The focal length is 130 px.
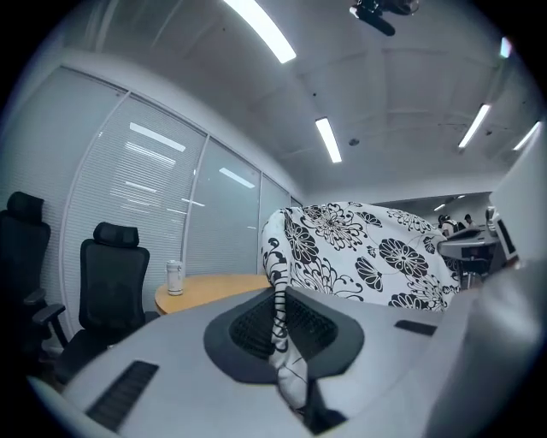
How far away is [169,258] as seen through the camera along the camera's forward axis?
0.932 m

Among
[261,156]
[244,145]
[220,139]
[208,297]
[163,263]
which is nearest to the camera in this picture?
[208,297]

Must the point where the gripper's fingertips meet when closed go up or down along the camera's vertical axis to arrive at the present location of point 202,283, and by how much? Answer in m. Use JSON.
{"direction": "down", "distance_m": 0.447}

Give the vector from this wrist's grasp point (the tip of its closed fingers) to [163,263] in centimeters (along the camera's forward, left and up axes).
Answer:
(77.0, 98.0, -32.5)

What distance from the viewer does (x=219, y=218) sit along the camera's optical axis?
4.736 ft

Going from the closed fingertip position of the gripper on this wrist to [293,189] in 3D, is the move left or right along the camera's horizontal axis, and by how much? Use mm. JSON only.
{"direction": "right", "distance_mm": 481}

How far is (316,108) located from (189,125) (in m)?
2.305

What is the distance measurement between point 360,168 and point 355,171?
0.148 meters

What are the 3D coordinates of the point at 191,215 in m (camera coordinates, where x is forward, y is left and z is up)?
(1.169, 0.845, 0.046)

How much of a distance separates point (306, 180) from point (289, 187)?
4.022 ft

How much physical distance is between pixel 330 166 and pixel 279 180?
74.57 inches

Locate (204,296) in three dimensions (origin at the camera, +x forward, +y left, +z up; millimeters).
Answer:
(622, 407, -442)

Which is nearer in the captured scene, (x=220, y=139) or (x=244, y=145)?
(x=220, y=139)

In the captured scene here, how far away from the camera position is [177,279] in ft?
1.781

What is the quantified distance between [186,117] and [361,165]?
4.101 metres

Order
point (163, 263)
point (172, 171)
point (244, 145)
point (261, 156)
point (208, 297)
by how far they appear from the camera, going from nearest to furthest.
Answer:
point (208, 297) < point (163, 263) < point (172, 171) < point (244, 145) < point (261, 156)

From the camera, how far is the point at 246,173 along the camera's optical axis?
6.298 ft

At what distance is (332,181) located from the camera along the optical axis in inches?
139.49

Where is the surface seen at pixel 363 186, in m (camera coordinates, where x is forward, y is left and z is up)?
(3.048, -2.406, 0.895)

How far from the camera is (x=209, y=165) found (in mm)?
1383

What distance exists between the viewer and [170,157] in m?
0.989

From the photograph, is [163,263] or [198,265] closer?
[163,263]

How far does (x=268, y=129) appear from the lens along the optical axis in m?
2.537

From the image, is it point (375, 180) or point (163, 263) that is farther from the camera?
point (375, 180)

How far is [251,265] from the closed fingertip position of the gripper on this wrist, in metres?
1.820

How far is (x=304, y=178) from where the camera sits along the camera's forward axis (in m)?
4.092

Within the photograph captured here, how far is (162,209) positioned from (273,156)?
7.849ft
